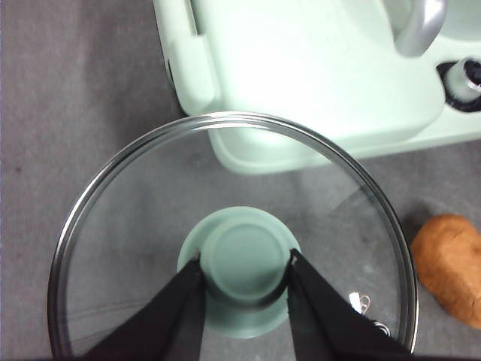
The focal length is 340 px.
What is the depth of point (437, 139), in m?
0.279
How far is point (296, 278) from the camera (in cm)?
10.0
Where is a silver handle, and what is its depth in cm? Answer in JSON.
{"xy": [422, 29], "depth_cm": 22.9}
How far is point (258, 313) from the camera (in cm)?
11.5
